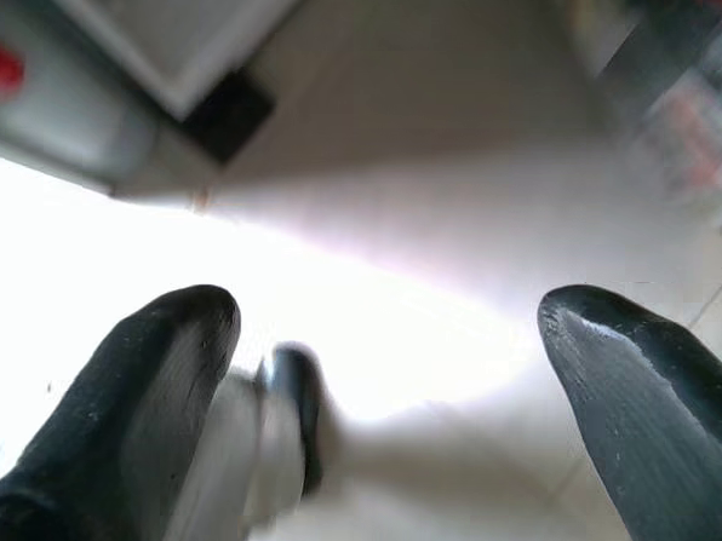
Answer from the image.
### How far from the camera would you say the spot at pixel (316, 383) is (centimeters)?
about 63.6cm

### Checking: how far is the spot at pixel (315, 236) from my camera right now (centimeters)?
about 64.4cm

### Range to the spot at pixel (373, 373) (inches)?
about 24.9in

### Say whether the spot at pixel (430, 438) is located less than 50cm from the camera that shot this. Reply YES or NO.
NO

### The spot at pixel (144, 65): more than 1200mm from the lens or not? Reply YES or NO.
NO

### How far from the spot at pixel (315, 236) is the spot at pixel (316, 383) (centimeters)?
about 19.2cm

